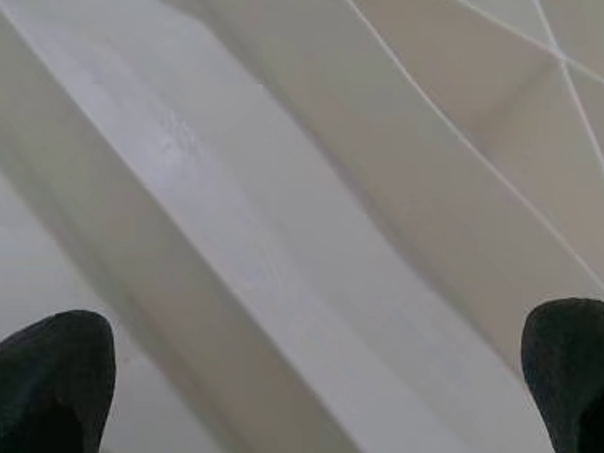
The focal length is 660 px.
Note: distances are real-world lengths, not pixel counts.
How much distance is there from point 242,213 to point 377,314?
0.041m

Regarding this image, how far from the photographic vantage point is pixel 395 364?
157 mm

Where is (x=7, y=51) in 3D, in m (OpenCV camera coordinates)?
(-0.064, -0.038, 0.140)

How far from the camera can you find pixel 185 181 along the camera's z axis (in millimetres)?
155

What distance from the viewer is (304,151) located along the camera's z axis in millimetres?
177

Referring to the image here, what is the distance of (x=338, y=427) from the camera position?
0.135 metres

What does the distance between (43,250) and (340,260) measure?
0.071 metres

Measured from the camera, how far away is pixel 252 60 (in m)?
0.183

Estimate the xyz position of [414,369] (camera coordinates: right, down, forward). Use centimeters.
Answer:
(2.7, 3.5, 15.9)

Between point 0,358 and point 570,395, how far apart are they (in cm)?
7.2

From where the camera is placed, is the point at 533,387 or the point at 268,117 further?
the point at 268,117

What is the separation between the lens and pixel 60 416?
0.248ft

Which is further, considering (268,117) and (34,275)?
(268,117)

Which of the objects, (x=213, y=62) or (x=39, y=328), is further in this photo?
(x=213, y=62)

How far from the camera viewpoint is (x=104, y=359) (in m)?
0.094

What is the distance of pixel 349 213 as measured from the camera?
0.570 ft

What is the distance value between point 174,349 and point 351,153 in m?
0.075

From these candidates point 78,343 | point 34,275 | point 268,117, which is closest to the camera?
point 78,343

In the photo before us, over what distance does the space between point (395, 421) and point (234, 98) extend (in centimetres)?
9.1

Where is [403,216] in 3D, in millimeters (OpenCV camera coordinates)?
(27, -2, 177)

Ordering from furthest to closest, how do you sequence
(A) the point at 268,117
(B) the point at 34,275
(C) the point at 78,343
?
(A) the point at 268,117, (B) the point at 34,275, (C) the point at 78,343

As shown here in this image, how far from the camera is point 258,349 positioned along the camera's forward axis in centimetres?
13.3

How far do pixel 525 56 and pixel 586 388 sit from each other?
119mm
